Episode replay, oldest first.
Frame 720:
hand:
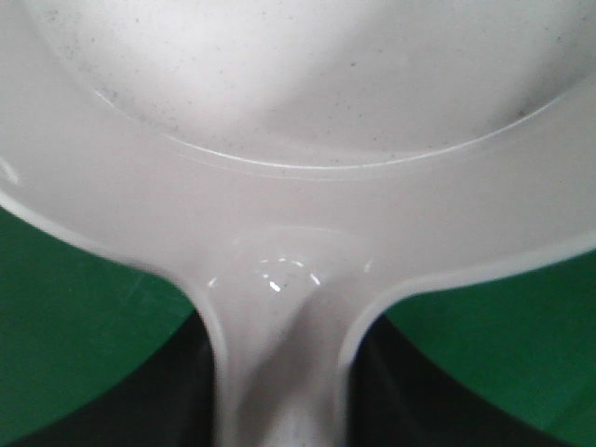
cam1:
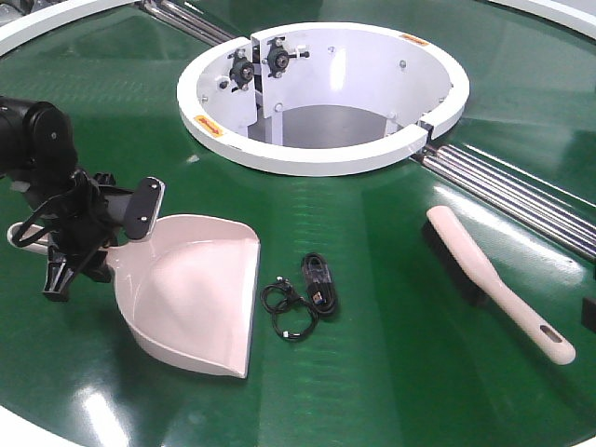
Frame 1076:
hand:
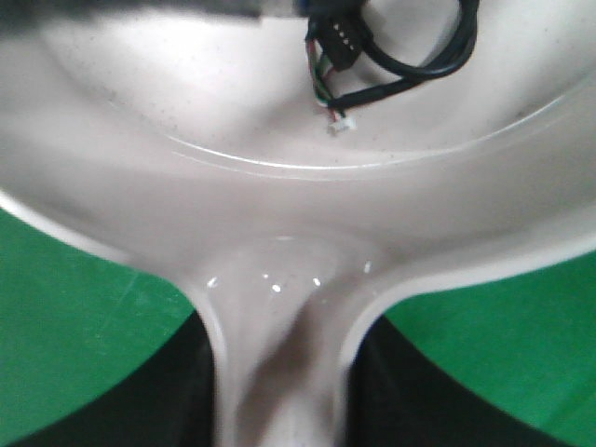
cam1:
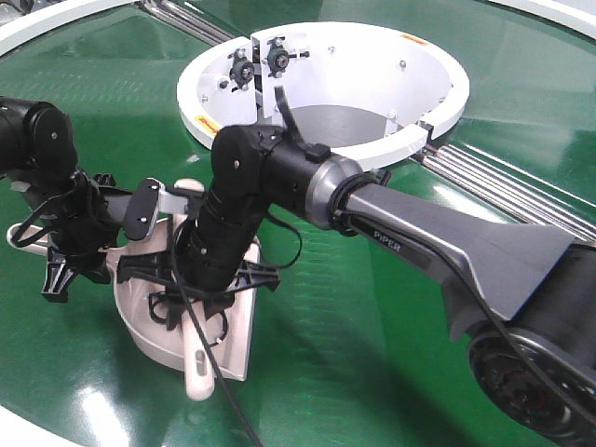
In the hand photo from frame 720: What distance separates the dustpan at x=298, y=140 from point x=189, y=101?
Measured in 3D, the distance from the dustpan at x=298, y=140 to point x=189, y=101 is 3.7 cm.
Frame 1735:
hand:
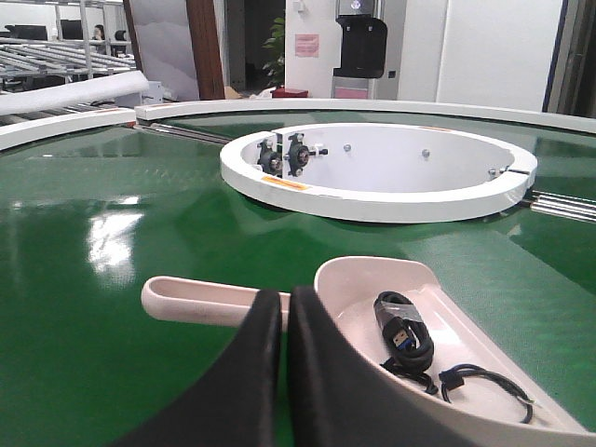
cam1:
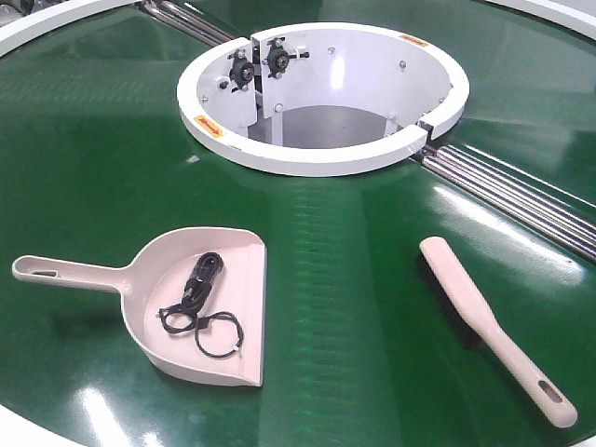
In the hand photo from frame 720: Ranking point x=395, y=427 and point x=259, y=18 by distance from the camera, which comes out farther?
From the camera's viewpoint, the farther of point x=395, y=427 and point x=259, y=18 is point x=259, y=18.
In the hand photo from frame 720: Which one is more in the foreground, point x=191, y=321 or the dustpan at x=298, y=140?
Weighing point x=191, y=321 against the dustpan at x=298, y=140 for camera distance, the nearer is point x=191, y=321.
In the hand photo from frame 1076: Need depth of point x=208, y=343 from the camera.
Point x=208, y=343 sits 8.9 cm from the camera.
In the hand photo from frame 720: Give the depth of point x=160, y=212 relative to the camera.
The distance between the lens and point x=160, y=212 is 11.7 cm.
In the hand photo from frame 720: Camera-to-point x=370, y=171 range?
The depth of point x=370, y=171 is 14.4 cm.
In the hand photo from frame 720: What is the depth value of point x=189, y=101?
The distance from the camera to point x=189, y=101 is 14.8 cm.
